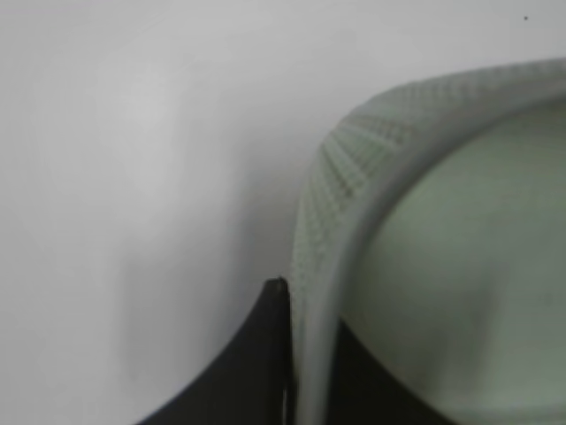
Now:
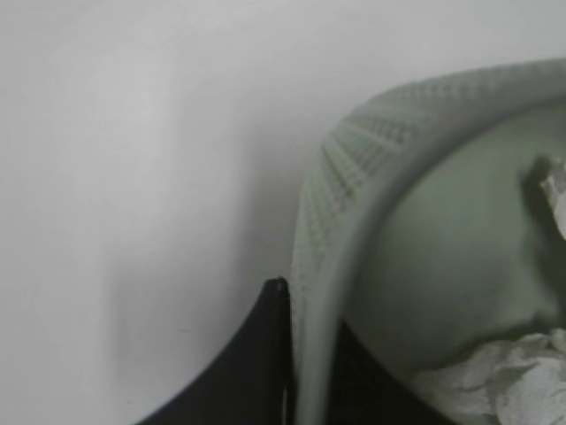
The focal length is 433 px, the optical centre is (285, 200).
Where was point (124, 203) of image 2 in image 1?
[133, 195]
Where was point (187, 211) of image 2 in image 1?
[189, 201]
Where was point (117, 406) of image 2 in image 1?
[128, 381]
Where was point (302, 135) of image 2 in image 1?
[289, 132]
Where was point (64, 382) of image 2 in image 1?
[79, 359]
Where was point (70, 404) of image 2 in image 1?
[85, 380]
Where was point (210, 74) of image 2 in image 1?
[207, 80]
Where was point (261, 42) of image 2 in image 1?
[251, 51]
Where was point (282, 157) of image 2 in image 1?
[272, 152]
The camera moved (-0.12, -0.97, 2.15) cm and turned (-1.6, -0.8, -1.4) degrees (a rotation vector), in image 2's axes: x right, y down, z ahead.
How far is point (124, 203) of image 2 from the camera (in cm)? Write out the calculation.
Match in image 1: (133, 195)
Lens distortion: small
With the camera's turn undone = (133, 195) rotated by (1.6, 0.8, 1.4) degrees = (140, 179)
Disparity in y = 179 - 203 = -24 px
Pixels from centre = 179 - 200 = -21 px
Depth = (focal length * move down - pixels from centre * move ahead) / disparity = (433 * (-0.97) - (-21) * 2.15) / (-24) = (-420.01 - (-45.15)) / (-24) = -374.86 / (-24) = 15.6 cm
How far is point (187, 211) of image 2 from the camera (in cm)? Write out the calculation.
Match in image 1: (189, 201)
Lens distortion: small
With the camera's turn undone = (189, 201) rotated by (1.6, 0.8, 1.4) degrees = (195, 187)
Disparity in y = 187 - 211 = -24 px
Pixels from centre = 187 - 200 = -13 px
Depth = (focal length * move down - pixels from centre * move ahead) / disparity = (433 * (-0.97) - (-13) * 2.15) / (-24) = (-420.01 - (-27.95)) / (-24) = -392.06 / (-24) = 16.3 cm
